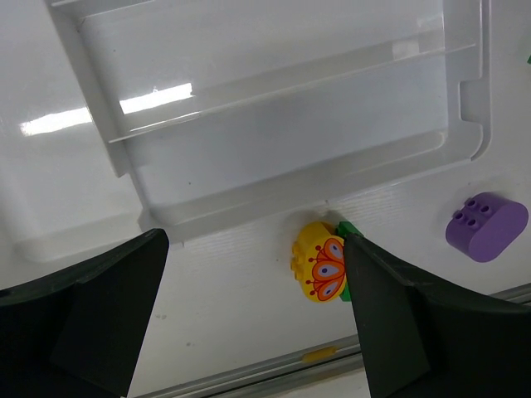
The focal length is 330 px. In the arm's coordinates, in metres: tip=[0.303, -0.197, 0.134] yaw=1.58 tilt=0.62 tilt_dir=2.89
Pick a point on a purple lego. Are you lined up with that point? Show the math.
Purple lego: at (491, 220)
Where the gripper would land if lowered vertically: (232, 181)
Error right in the picture ≈ 0.222 m
Error up in the picture ≈ -0.034 m
Picture right, in the arm's axes = (cos(yaw), sin(yaw)) = (cos(1.58), sin(1.58)) = (-0.009, 1.000)
Picture up, in the arm's axes = (-sin(yaw), cos(yaw)) = (-1.000, -0.009)
Move = error right × picture right + error up × picture up = 0.222 × (-0.009, 1.000) + (-0.034) × (-1.000, -0.009) = (0.032, 0.222) m
Target = tip + move = (0.303, -0.197) + (0.032, 0.222) = (0.335, 0.025) m
Distance to move = √(0.032² + 0.222²) = 0.224 m
Lined up (within 0.02 m)? 0.224 ≥ 0.02, so no
